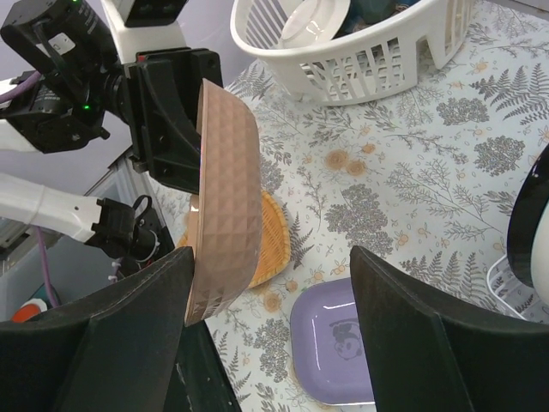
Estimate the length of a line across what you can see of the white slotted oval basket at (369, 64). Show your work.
Real size ≈ 32.5 cm
Edge pixels: (247, 52), (455, 52)
Size in pixels = 455 − 247 = 208 px
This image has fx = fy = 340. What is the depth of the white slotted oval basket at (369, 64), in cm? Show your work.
Distance = focal length × real size / size in pixels = 340 × 32.5 / 208 = 53.1 cm
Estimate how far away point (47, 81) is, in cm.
29.5
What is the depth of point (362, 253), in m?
0.133
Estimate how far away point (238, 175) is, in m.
0.161
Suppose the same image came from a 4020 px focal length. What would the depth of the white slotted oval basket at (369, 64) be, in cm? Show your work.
Distance = focal length × real size / size in pixels = 4020 × 32.5 / 208 = 628.1 cm
